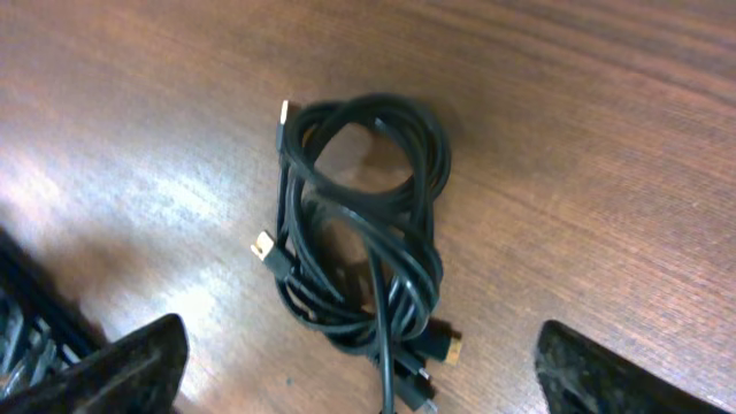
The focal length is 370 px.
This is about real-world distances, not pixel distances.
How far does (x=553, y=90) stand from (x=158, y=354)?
0.633 ft

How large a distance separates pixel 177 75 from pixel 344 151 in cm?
16.1

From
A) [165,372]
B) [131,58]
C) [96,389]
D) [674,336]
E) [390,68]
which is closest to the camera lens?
[96,389]

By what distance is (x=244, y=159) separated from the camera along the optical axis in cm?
25.9

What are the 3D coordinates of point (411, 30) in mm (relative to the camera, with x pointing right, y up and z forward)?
(26, 100, 213)

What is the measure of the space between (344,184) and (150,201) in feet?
0.569

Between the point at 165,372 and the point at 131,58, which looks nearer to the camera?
the point at 165,372

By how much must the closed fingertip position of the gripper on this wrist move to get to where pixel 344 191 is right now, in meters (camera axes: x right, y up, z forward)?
(-0.009, 0.041, 0.069)

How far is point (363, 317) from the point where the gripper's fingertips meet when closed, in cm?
9.7

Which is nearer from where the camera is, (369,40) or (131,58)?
(369,40)

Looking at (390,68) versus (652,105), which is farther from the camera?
(390,68)

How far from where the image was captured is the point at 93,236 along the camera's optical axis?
1.066 ft

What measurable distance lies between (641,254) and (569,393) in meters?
0.116

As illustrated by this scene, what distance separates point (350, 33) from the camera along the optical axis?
0.229 metres

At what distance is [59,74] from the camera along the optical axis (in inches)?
13.90

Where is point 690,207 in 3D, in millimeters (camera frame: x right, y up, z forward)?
(141, -1, 160)

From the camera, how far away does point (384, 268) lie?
0.173 m

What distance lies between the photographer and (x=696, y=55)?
0.160m

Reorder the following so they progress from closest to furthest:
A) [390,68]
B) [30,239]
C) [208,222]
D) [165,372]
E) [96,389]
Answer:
[96,389]
[165,372]
[390,68]
[208,222]
[30,239]

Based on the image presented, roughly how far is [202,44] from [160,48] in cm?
4.7

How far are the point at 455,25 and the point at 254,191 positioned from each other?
16.1 centimetres

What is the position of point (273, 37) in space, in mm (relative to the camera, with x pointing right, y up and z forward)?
(-62, 114, 252)

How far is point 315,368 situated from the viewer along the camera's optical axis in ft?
0.761

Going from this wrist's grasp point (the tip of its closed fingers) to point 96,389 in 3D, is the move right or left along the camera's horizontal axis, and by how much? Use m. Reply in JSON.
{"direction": "left", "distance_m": 0.045}

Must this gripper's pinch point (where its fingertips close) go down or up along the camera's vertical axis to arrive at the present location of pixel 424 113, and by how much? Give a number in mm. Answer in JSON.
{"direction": "up", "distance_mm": 83}

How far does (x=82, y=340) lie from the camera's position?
12.44 inches

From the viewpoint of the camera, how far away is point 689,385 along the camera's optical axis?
15.8 cm
